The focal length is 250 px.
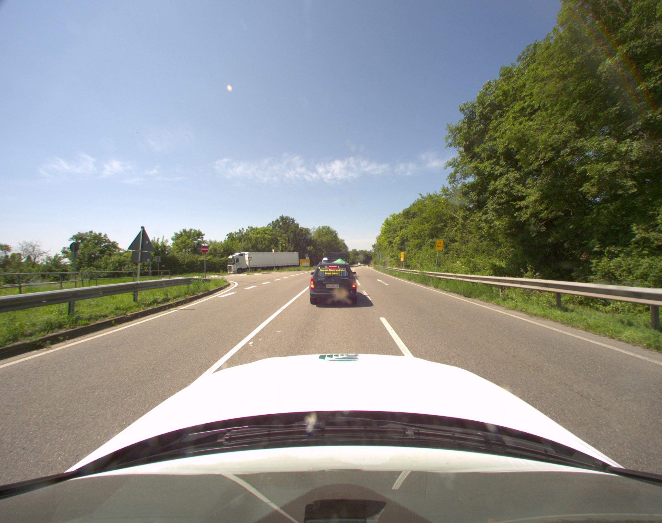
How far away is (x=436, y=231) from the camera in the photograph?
23.9m

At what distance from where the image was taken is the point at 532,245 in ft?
38.6

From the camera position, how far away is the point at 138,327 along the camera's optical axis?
19.0ft

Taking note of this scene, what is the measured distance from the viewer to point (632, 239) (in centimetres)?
753

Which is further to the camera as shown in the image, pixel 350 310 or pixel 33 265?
pixel 33 265

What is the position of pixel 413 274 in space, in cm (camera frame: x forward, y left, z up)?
(1840, -577, -109)

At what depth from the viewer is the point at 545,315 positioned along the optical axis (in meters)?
6.17

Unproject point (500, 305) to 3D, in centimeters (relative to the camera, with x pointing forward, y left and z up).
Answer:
(782, -521, -142)

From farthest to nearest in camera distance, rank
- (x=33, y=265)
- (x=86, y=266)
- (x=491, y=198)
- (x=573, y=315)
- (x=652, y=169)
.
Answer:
1. (x=33, y=265)
2. (x=86, y=266)
3. (x=491, y=198)
4. (x=652, y=169)
5. (x=573, y=315)

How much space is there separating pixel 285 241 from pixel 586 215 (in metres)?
62.4

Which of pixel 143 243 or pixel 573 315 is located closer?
pixel 573 315

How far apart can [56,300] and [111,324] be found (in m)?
1.15

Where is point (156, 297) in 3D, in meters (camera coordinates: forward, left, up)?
(8.86, 6.42, -1.32)

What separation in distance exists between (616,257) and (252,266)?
154ft

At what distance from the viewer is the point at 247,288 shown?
46.0ft

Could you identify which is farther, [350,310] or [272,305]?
[272,305]

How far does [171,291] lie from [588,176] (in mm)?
14991

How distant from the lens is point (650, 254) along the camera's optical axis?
21.7 ft

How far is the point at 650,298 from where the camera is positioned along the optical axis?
14.0 ft

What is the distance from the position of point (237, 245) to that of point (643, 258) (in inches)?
2259

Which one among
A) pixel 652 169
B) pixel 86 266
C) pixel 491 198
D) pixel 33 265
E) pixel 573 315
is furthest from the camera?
pixel 33 265

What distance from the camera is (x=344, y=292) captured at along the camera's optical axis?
26.3ft

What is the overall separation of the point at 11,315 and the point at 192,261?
47.7 metres
